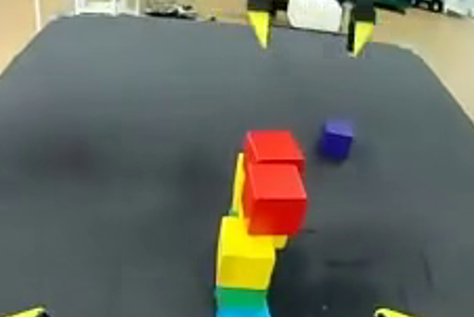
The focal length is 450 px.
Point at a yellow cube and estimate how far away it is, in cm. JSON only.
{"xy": [244, 265], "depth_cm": 24.7}
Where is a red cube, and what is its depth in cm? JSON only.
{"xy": [271, 196], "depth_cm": 23.7}
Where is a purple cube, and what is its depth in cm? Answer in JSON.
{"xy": [336, 133], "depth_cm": 46.1}
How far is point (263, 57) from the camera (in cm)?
66.7
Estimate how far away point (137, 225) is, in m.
0.368
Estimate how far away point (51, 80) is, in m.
0.554
